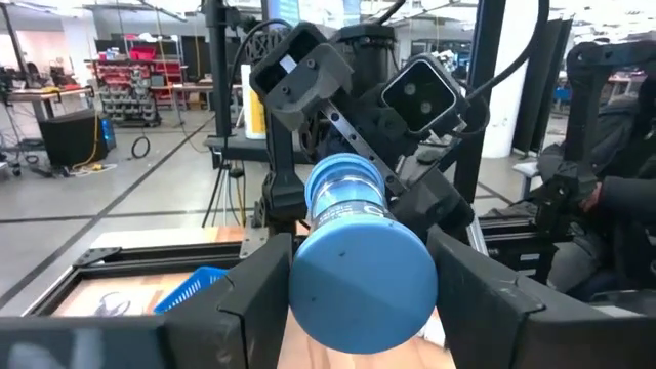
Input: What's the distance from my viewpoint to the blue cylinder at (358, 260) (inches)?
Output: 3.6 inches.
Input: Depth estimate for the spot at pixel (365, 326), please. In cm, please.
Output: 9.6 centimeters.
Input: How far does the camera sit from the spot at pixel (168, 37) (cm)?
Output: 474.3 centimeters.
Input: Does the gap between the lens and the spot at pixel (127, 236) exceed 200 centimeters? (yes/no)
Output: No.
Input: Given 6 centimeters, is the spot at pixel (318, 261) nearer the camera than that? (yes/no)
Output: No.
